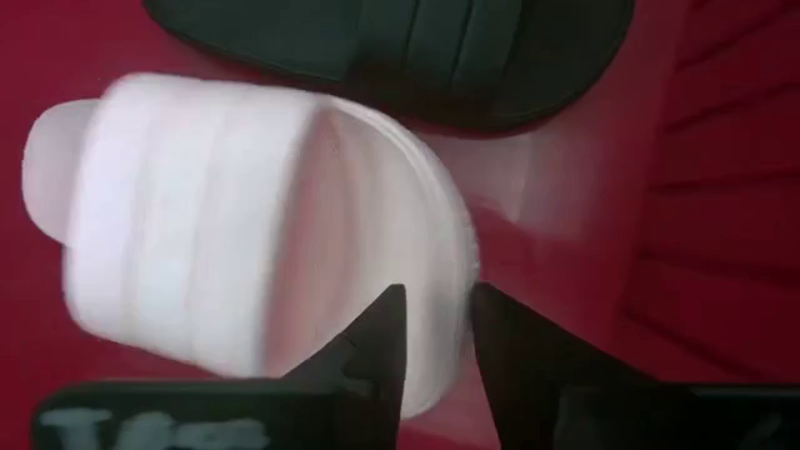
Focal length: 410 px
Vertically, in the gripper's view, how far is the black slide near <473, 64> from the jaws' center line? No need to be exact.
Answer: up by 60 mm
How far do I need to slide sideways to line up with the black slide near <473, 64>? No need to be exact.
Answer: right by 20 mm
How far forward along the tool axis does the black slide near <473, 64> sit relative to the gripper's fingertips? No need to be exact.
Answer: 95 mm
